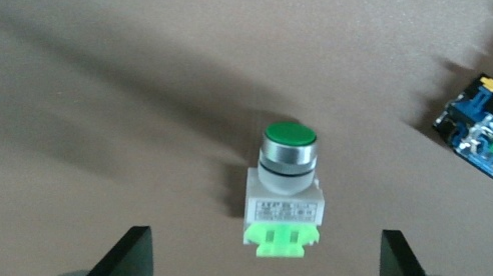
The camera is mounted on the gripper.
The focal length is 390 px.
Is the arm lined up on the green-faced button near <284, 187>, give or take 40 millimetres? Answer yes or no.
Yes.

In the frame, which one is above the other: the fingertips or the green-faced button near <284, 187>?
The green-faced button near <284, 187>.

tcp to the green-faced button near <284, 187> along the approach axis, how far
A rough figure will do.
2 centimetres.

